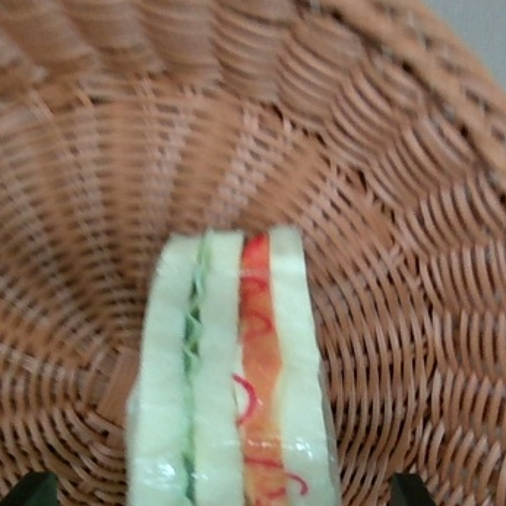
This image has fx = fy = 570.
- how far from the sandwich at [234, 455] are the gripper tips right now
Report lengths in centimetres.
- About 2.7 centimetres.
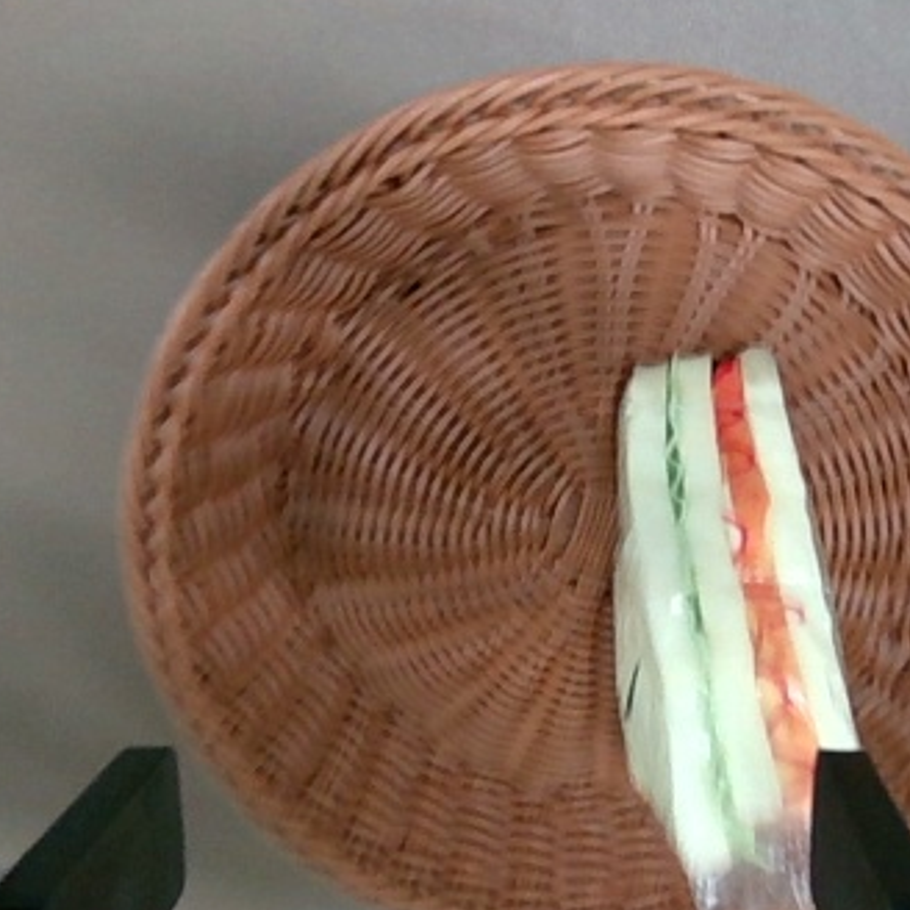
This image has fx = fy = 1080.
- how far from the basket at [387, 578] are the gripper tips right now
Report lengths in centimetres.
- About 21.6 centimetres.
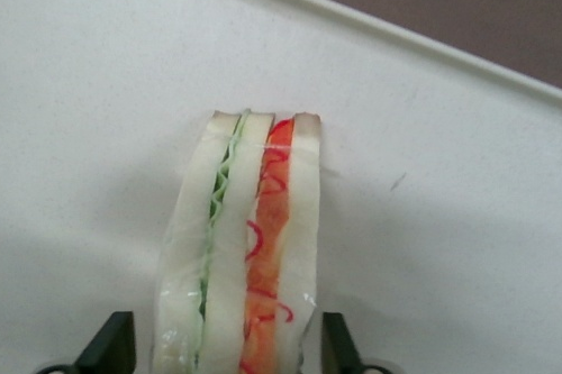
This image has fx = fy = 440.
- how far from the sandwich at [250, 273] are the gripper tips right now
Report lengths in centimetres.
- About 3.2 centimetres.
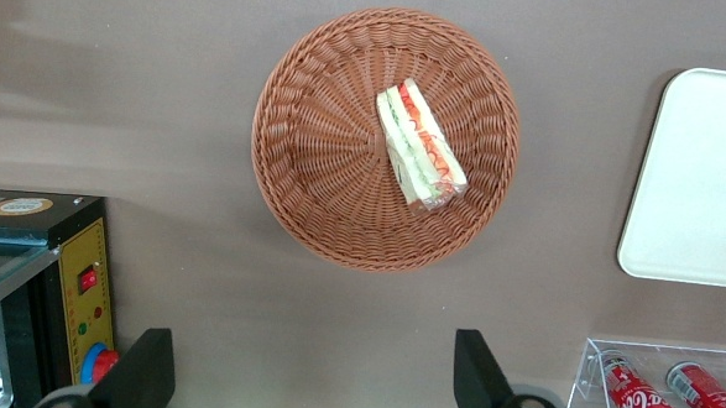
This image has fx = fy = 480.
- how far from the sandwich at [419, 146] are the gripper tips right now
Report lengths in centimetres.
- About 34.6 centimetres.
